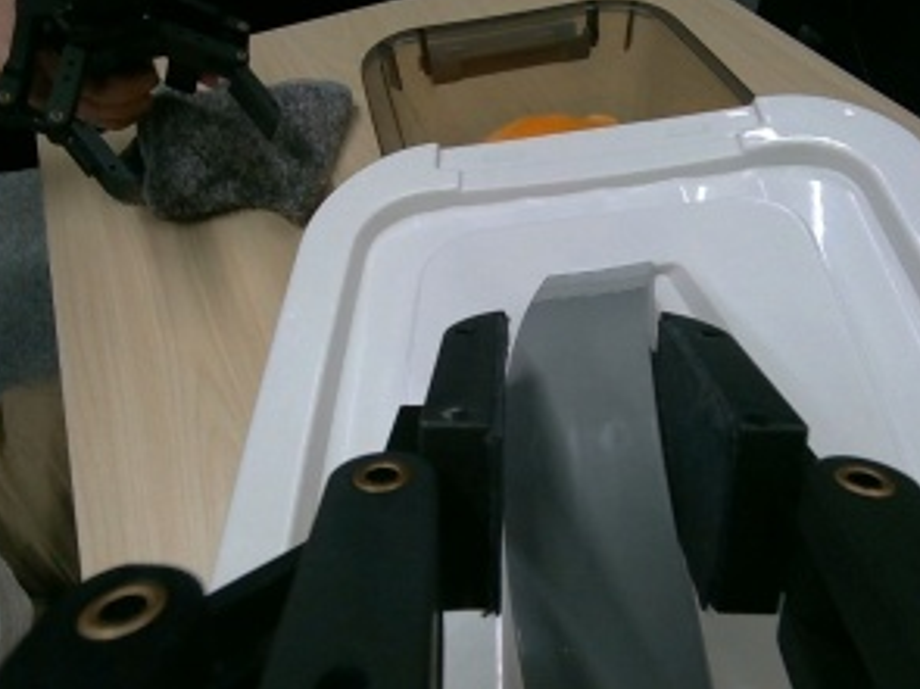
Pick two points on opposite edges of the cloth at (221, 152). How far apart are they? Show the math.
True span ~ 14.1 cm
Edge pixels: (126, 152), (338, 152)
Span in pixels = 338 - 126 = 212 px
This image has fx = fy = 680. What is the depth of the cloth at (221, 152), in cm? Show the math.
Depth = focal length * true span / span in pixels = 680 * 14.1 / 212 = 45.2 cm
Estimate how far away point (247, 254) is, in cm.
42.7
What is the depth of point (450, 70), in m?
0.361
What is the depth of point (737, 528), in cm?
7.2
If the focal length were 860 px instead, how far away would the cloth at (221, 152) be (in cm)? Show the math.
Depth = focal length * true span / span in pixels = 860 * 14.1 / 212 = 57.2 cm
